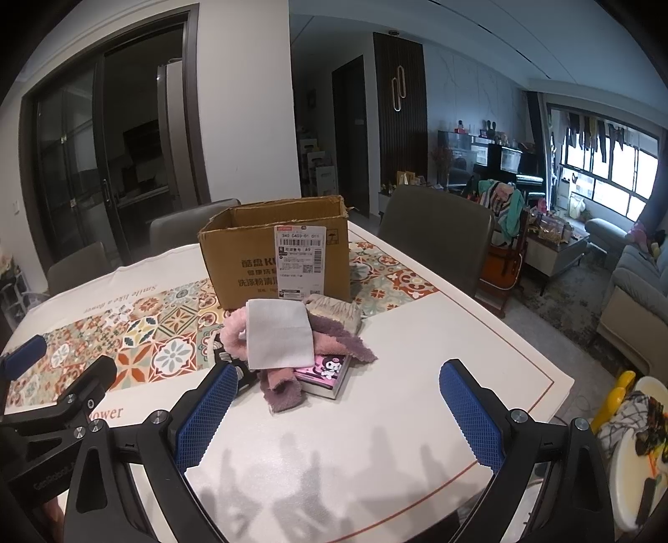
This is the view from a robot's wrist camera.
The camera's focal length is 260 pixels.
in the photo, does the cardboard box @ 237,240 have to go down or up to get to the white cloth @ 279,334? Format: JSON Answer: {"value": "down"}
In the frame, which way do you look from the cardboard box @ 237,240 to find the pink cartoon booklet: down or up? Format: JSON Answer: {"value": "down"}
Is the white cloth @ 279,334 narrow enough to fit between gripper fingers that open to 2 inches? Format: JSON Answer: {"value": false}
